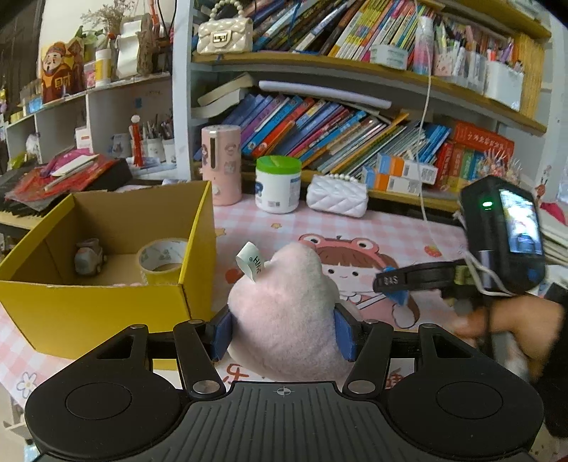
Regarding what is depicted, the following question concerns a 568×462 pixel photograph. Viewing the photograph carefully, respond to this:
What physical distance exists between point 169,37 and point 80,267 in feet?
2.181

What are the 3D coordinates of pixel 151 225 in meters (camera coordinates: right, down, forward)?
(-0.200, -0.029, 0.358)

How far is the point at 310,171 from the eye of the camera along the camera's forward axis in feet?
2.115

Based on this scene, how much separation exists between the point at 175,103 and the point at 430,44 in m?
0.598

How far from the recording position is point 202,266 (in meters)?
0.262

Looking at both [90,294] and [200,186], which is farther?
[200,186]

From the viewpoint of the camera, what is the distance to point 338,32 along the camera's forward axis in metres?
0.451

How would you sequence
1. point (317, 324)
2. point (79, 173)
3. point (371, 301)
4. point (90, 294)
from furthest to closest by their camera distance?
point (79, 173) > point (371, 301) > point (90, 294) > point (317, 324)

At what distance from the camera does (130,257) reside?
37.1 cm

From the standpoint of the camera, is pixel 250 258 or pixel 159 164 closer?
pixel 250 258

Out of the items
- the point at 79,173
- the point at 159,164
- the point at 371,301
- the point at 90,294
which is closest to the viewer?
the point at 90,294

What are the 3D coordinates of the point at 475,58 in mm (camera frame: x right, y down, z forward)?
(408, -401, 350)

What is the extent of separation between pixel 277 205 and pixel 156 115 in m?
0.672

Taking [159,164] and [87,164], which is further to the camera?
[159,164]

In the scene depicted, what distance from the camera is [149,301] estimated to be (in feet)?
0.567

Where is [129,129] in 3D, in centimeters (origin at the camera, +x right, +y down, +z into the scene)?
(-52.9, -39.3, 72.5)

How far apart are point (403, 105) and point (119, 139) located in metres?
0.888

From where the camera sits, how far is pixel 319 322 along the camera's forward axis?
124mm

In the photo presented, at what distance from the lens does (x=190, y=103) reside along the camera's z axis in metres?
0.521

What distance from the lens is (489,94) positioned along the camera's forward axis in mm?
386

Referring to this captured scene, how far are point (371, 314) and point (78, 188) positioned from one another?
669 mm

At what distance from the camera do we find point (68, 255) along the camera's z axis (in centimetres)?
29.5

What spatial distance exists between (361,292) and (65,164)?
880 mm
